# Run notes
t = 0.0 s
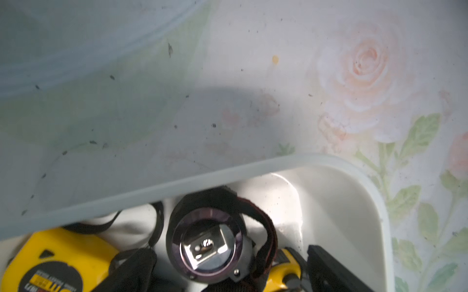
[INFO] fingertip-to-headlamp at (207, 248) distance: 17 millimeters
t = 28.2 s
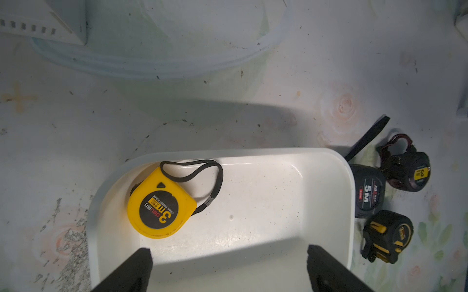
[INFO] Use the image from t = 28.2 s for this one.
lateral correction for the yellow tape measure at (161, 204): Left
